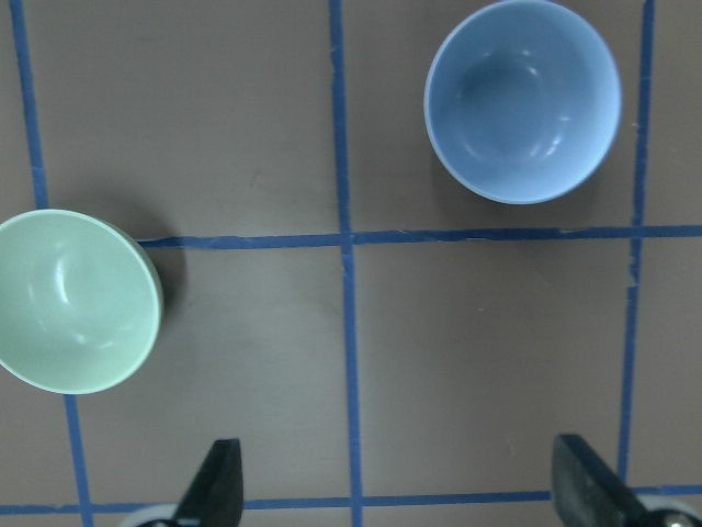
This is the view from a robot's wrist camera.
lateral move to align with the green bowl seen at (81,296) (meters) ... 0.232 left
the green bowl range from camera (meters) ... 0.406
